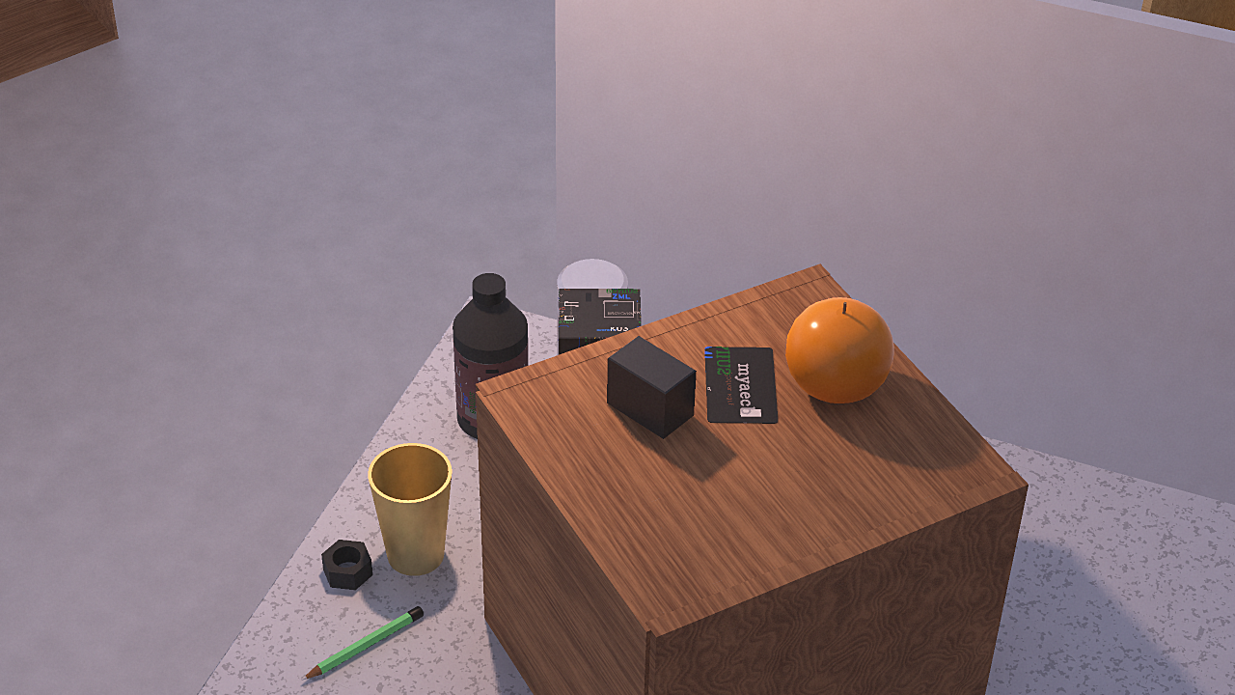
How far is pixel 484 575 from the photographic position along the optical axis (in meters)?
1.786

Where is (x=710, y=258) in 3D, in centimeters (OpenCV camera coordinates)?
(10.2, -9.8, 233.1)

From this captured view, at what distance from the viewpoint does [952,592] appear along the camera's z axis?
1.625m

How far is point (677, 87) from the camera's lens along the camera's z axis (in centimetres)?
220.0

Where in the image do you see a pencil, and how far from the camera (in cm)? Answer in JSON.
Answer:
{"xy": [366, 642], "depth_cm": 179.5}

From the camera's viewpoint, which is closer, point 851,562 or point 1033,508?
point 851,562

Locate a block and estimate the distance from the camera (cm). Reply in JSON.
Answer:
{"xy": [650, 386], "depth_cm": 158.9}

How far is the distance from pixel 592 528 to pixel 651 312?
2.919 feet

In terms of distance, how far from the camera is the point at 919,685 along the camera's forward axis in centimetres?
168.8

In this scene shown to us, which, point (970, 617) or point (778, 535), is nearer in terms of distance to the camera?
point (778, 535)

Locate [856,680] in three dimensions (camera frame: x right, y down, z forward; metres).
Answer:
(0.183, 0.255, 1.634)

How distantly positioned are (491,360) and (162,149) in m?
1.663

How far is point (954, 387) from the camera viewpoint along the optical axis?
2.318m

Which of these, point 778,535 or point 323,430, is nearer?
point 778,535

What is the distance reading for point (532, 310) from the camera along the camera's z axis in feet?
10.334

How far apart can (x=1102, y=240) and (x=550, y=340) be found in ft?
1.832

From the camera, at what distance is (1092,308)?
2.181 m

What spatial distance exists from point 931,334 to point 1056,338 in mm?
136

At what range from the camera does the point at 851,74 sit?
6.921 ft
